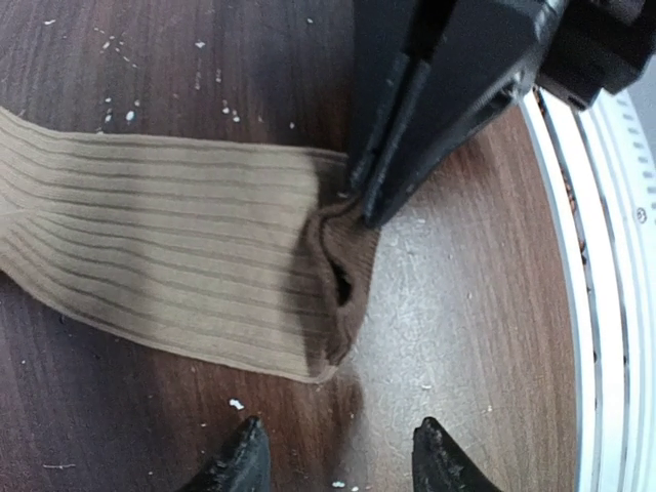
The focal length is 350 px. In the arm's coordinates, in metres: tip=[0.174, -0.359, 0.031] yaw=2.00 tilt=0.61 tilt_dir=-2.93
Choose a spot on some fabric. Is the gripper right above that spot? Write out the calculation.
Fabric: pixel (165, 241)
Going straight down, the gripper lands at: (330, 413)
Gap right in the image ~ -0.060 m
Gap up in the image ~ 0.061 m
Image right, in the arm's axes = (cos(yaw), sin(yaw)) = (cos(2.00), sin(2.00)) = (-0.416, 0.909)
Image up, in the arm's axes = (-sin(yaw), cos(yaw)) = (-0.909, -0.416)
Move = gap right * image right + gap up * image up = -0.060 * (-0.416, 0.909) + 0.061 * (-0.909, -0.416) = (-0.030, -0.080) m
Goal = tip + move = (0.174, -0.359) + (-0.030, -0.080) = (0.144, -0.439) m
Distance to move = sqrt((-0.030)**2 + (-0.080)**2) = 0.085 m
Lined up (within 0.02 m)? 0.085 >= 0.02, so no
